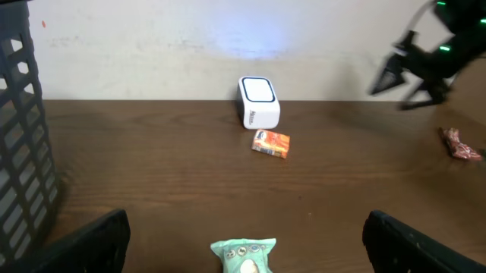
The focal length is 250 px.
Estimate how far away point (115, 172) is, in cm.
42.2
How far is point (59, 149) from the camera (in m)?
0.45
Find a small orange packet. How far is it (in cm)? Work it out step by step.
Position in the image: (270, 142)
Edge pixels: (253, 139), (288, 147)
Size in the image = √((288 − 253)² + (147 − 139)²) = 36 px
True size ≈ 7.8 cm
Distance from the camera = focal length × true size ÷ size in the image = 250 × 7.8 ÷ 36 = 54.2 cm
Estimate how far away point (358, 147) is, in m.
0.60
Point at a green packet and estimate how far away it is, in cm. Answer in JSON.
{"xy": [241, 253], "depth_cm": 30.5}
